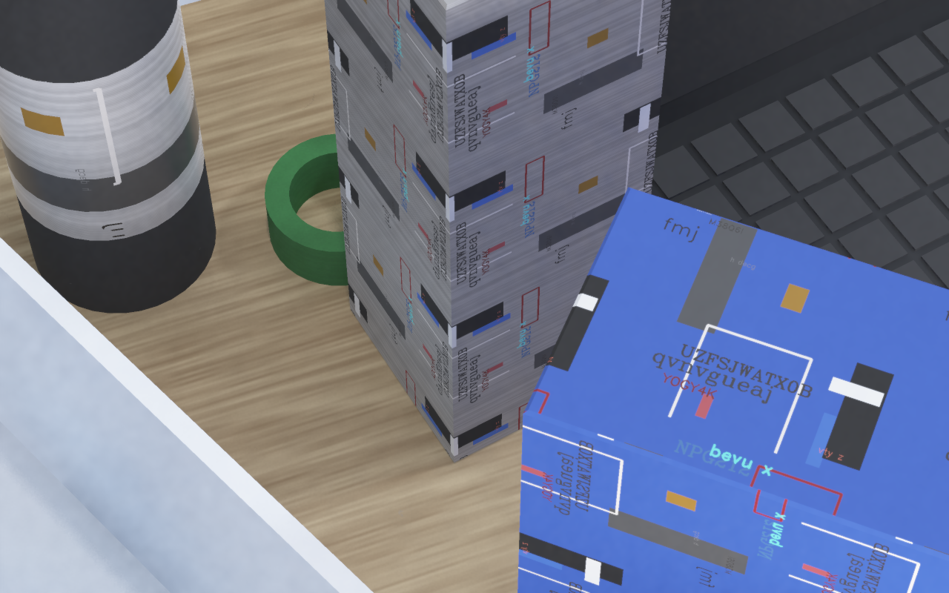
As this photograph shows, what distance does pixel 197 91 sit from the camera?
0.78m

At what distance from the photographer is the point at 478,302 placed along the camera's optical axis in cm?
63.2

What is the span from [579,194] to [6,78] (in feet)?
0.54

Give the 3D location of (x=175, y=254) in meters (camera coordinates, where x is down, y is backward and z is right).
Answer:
(-0.013, -0.716, -0.094)

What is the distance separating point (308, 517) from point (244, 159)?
139 mm

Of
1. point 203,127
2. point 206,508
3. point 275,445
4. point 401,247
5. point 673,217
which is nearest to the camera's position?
point 673,217

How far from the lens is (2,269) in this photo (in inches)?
23.31

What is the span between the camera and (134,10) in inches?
24.53

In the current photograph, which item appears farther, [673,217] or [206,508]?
[206,508]

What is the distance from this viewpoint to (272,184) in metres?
0.73

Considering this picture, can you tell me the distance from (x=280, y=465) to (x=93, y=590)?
0.07 metres

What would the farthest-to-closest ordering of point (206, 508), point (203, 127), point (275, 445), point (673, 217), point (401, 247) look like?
point (203, 127) > point (275, 445) > point (401, 247) > point (206, 508) > point (673, 217)

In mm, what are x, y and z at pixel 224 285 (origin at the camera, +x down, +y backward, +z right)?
(-3, -735, -81)

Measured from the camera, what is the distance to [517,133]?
0.58 metres

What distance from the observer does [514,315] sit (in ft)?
2.13

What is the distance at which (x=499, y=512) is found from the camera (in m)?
0.69

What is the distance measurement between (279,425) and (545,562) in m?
0.22

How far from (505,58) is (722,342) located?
12.2 centimetres

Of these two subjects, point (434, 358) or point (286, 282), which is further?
point (286, 282)

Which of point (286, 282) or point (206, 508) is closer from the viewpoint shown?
point (206, 508)

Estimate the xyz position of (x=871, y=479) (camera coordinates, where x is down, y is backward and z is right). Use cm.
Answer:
(3.6, -44.2, 7.7)

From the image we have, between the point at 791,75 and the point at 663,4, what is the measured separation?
0.677 ft

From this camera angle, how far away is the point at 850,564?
44.8 cm
